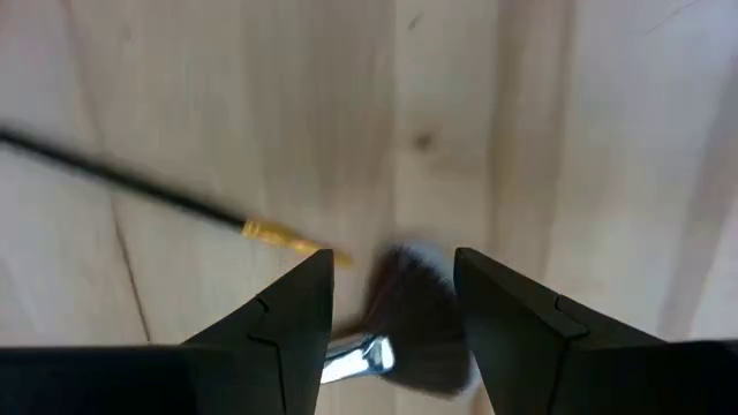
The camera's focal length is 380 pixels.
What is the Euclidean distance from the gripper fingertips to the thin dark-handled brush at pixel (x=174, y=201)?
approx 7.7 centimeters

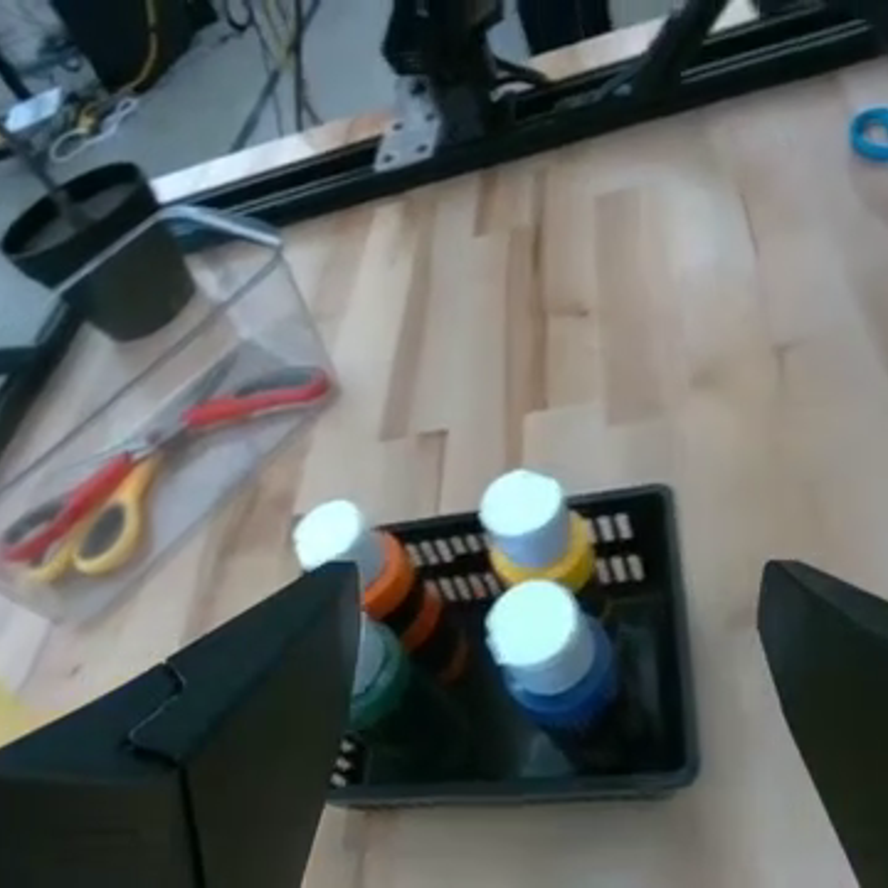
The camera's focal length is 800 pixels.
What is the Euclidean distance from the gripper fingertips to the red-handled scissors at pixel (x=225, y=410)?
approx 37.1 centimeters

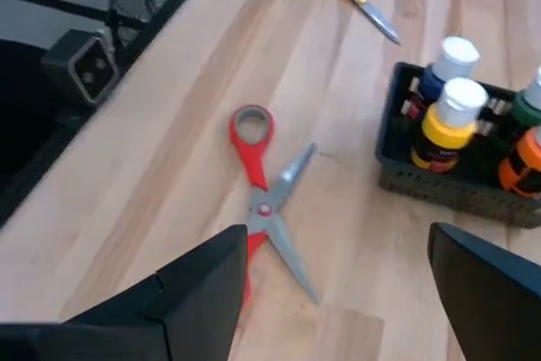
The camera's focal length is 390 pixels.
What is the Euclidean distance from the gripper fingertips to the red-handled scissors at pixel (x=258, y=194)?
approx 19.7 centimeters

